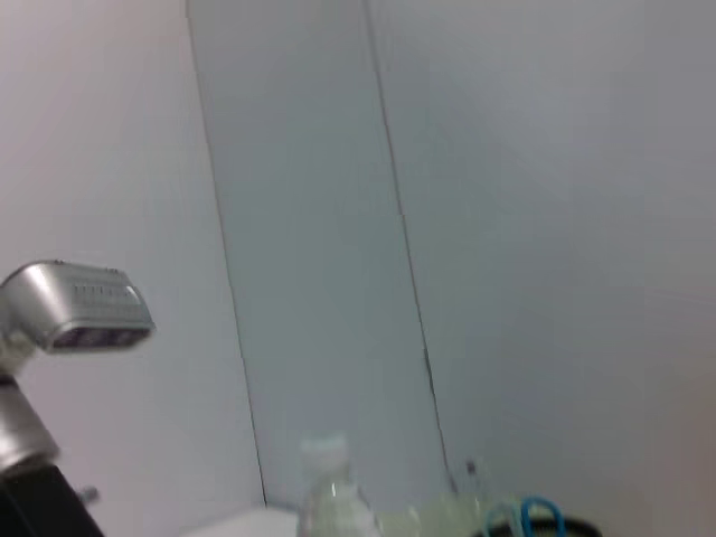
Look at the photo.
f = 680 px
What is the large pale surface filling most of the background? A wall made of panels
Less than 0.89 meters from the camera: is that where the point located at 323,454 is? yes
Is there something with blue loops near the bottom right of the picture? Yes, there is something with blue loops there.
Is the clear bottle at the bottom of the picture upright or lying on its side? Upright
